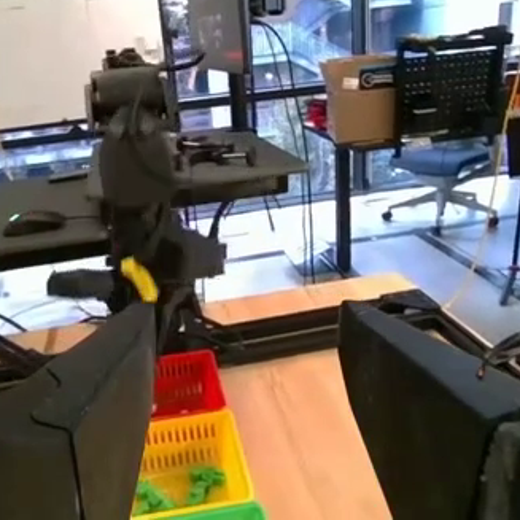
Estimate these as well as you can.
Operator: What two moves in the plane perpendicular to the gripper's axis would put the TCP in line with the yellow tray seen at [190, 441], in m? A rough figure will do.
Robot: left 0.03 / down 0.31
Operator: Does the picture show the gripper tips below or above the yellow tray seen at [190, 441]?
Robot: above
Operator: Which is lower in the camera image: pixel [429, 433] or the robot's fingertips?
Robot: pixel [429, 433]
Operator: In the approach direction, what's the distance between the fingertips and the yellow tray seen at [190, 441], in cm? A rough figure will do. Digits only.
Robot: 30
